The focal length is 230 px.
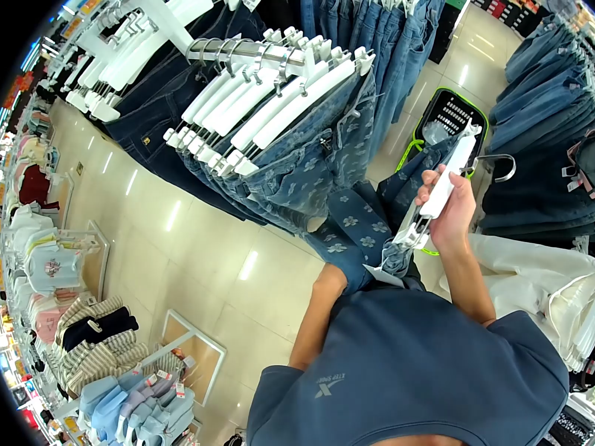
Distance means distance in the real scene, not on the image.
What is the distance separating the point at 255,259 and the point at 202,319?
0.730m

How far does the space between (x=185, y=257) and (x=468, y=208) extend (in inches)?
75.00

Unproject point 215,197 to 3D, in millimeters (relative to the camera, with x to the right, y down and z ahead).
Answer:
(-224, -72, 590)

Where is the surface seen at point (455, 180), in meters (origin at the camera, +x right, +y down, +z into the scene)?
(0.210, -0.062, 0.251)

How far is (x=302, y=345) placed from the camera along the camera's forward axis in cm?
41.3

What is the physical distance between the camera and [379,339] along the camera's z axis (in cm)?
26.3

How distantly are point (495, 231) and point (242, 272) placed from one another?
1.766m

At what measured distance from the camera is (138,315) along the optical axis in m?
1.783

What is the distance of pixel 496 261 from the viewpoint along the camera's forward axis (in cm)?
69.9

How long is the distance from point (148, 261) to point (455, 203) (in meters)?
2.301

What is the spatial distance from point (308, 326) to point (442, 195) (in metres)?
0.340

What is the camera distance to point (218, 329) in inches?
62.77

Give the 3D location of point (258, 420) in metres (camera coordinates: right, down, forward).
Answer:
(-0.060, 0.246, 0.205)

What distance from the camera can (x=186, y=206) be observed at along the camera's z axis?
1713 mm

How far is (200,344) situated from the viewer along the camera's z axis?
4.982 feet

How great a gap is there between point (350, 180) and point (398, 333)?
3.051 feet

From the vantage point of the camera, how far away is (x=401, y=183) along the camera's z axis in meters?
0.587

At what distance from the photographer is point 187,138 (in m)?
0.328
